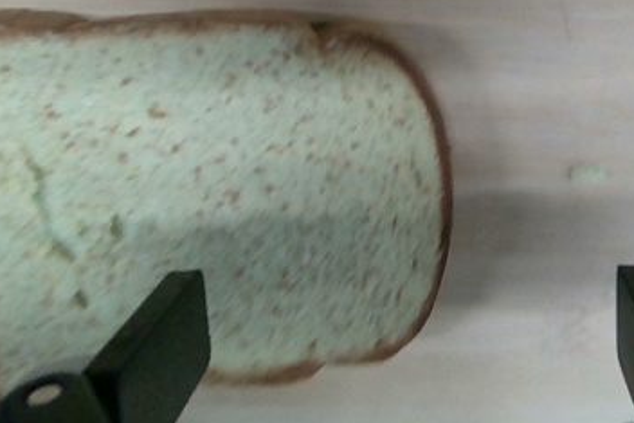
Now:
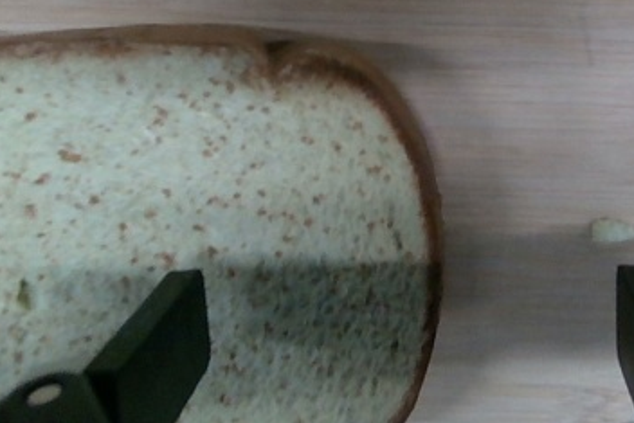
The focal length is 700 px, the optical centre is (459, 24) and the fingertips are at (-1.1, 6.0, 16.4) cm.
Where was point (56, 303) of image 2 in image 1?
[142, 233]
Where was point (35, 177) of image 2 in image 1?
[127, 130]
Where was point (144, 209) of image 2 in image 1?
[216, 156]
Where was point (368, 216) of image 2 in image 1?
[394, 159]
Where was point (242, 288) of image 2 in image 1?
[292, 219]
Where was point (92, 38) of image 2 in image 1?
[177, 19]
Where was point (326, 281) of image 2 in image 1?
[360, 212]
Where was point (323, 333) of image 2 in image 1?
[357, 255]
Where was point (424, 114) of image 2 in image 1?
[437, 79]
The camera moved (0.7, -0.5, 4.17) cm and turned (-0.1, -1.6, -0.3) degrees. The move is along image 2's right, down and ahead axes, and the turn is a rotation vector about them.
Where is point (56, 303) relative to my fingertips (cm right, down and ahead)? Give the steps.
In image 1: (142, 233)
Lens distortion: small
Without the rotation = (142, 233) rotated by (0.1, 1.6, 0.3) degrees = (164, 228)
Shift in x = 164 − 56 = 108 px
Pixels from centre = 164 − 459 = -295 px
Depth = (focal length × move right − pixels from centre × move ahead) / shift = (700 × 0.7 − (-295) × 4.17) / 108 = (490 − (-1230.15)) / 108 = 1720.15 / 108 = 15.9 cm
Right of the camera ≈ -9.3 cm
Down from the camera ≈ 6.4 cm
Offset = (right, down, depth) − fingertips = (-9.3, 6.4, 15.9) − (-1.1, 6.0, 16.4) = (-8.2, 0.4, -0.5) cm
Would the fingertips close on that exact spot? no
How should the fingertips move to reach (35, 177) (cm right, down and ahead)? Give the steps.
In image 1: (127, 130)
Lens distortion: small
Without the rotation = (127, 130) rotated by (0.1, 1.6, 0.3) degrees = (150, 126)
Shift in x = 150 − 35 = 115 px
Pixels from centre = 150 − 459 = -309 px
Depth = (focal length × move right − pixels from centre × move ahead) / shift = (700 × 0.7 − (-309) × 4.17) / 115 = (490 − (-1288.53)) / 115 = 1778.53 / 115 = 15.5 cm
Right of the camera = (x − centre x) × depth / focal length = (35 − 459) × 15.5 / 700 = -9.4 cm
Down from the camera = (y − centre y) × depth / focal length = (177 − 24) × 15.5 / 700 = 3.4 cm
Offset = (right, down, depth) − fingertips = (-9.4, 3.4, 15.5) − (-1.1, 6.0, 16.4) = (-8.3, -2.6, -0.9) cm
Would the fingertips close on that exact spot? no
